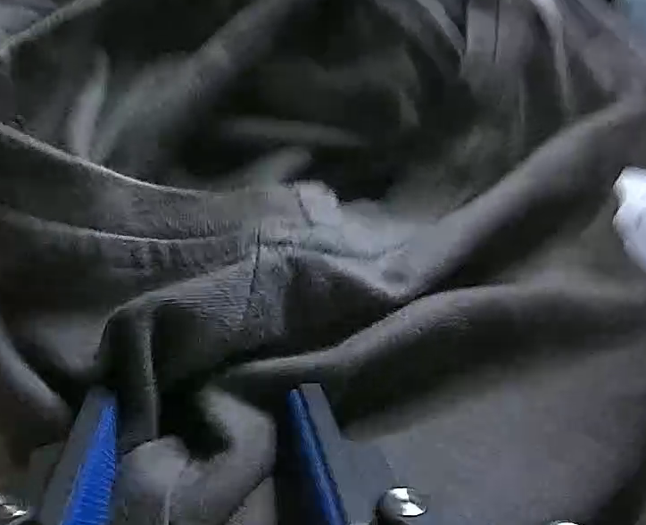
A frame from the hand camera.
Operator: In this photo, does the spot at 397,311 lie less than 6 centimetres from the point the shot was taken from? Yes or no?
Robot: No
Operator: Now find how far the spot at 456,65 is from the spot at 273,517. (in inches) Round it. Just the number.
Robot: 5
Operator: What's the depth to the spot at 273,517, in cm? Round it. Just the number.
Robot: 9
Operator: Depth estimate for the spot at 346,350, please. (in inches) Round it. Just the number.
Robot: 5
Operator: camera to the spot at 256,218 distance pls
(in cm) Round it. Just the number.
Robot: 12
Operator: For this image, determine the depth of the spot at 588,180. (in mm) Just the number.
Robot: 140
